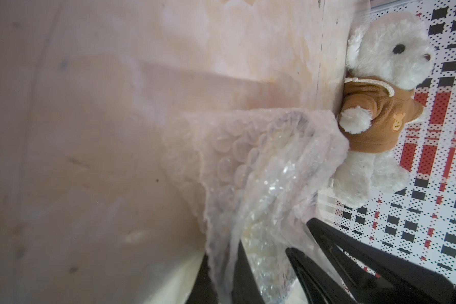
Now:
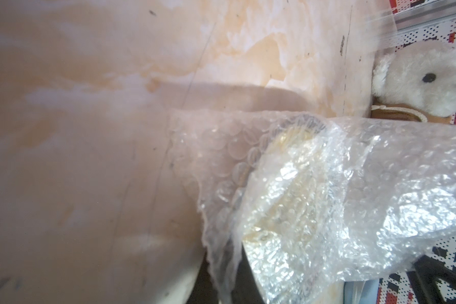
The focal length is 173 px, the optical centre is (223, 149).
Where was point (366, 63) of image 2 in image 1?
[342, 27]
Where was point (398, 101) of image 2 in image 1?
[369, 73]
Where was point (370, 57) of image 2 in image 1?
[346, 22]
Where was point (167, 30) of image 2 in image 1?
out of view
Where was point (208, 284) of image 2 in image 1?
on the gripper
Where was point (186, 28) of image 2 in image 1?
out of view
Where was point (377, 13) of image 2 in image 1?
out of view
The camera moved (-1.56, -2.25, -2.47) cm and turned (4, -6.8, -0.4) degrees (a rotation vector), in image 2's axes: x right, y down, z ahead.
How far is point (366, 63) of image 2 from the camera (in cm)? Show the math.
In image 1: (342, 27)
Lens distortion: small, but non-square pixels can throw off triangulation
Depth ~ 26.7 cm
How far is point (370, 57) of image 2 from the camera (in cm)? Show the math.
In image 1: (346, 22)
Lens distortion: small, but non-square pixels can throw off triangulation
Depth ~ 27.7 cm
